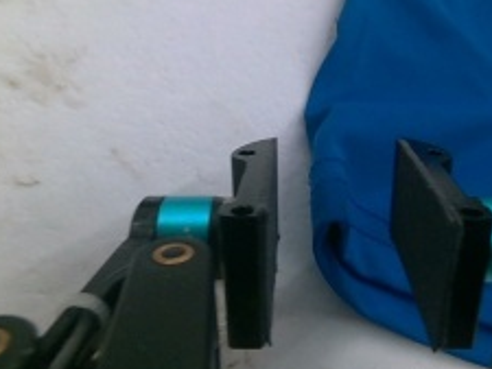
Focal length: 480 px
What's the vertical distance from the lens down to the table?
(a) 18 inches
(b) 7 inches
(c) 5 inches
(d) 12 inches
c
